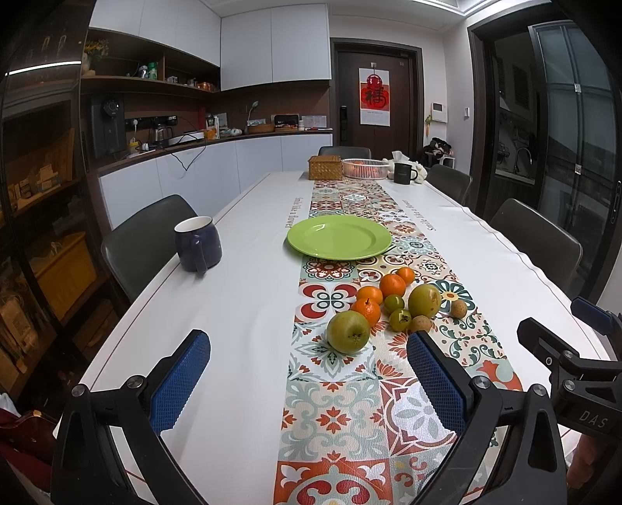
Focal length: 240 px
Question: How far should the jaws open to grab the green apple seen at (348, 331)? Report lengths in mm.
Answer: Around 49 mm.

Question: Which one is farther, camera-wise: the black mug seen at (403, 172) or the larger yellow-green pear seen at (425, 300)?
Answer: The black mug.

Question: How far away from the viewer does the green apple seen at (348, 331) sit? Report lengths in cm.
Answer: Around 24.4 cm.

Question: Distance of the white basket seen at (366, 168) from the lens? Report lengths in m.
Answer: Around 1.046 m.

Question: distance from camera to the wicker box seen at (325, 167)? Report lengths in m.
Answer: Around 1.042 m.

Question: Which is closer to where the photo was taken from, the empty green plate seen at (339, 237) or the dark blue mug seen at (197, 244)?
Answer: The dark blue mug.

